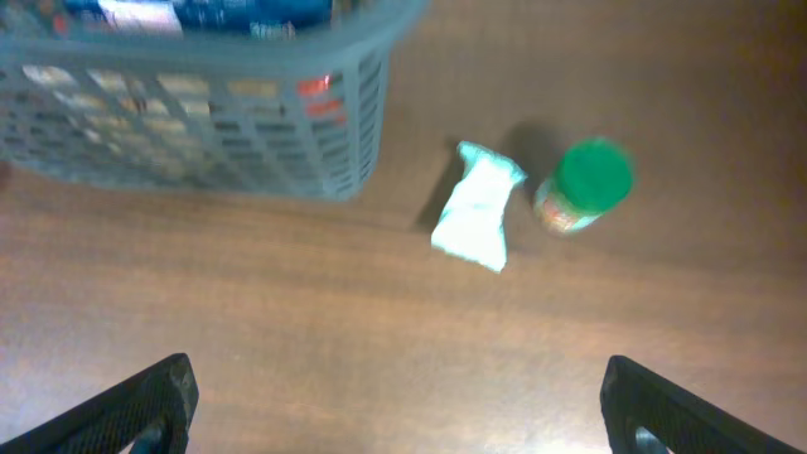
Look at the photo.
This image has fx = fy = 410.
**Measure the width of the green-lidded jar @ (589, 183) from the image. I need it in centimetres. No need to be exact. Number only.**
6

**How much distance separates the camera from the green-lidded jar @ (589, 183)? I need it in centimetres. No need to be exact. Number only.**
36

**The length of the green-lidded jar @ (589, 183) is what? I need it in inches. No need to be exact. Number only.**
4

